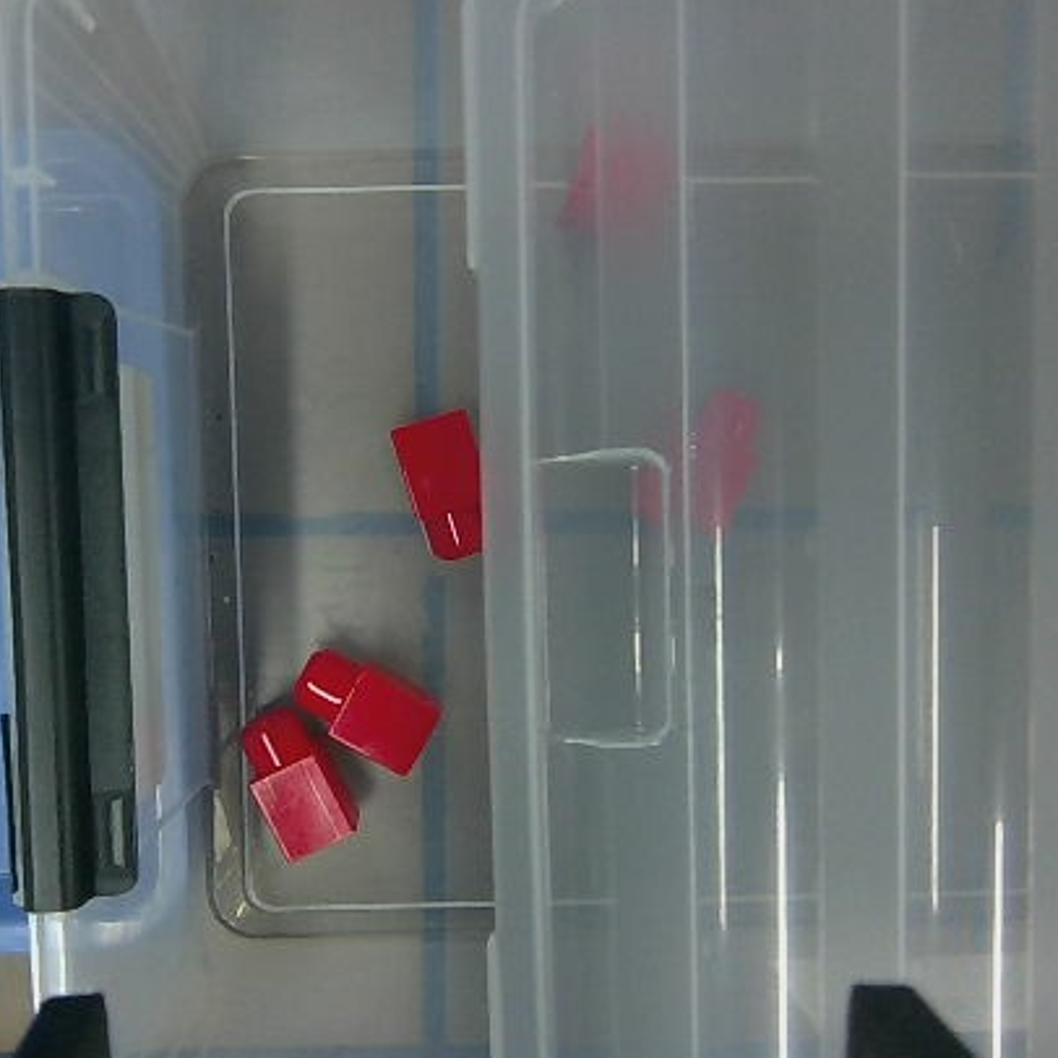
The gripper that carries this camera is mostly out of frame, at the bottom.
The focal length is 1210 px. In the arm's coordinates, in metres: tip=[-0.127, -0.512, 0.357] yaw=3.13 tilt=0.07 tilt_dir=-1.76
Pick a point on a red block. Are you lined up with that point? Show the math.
Red block: pixel (379, 717)
Where the gripper would land: (405, 686)
Gap right in the image ≈ -0.011 m
Gap up in the image ≈ -0.012 m
Image right, in the arm's axes = (cos(yaw), sin(yaw)) = (cos(3.13), sin(3.13)) = (-1.000, 0.012)
Image up, in the arm's axes = (-sin(yaw), cos(yaw)) = (-0.012, -1.000)
Move = gap right × image right + gap up × image up = -0.011 × (-1.000, 0.012) + (-0.012) × (-0.012, -1.000) = (0.011, 0.012) m
Target = tip + move = (-0.127, -0.512) + (0.011, 0.012) = (-0.116, -0.500) m
Length of the move = √(0.011² + 0.012²) = 0.016 m
Lined up (within 0.02 m)? 0.016 < 0.02, so yes
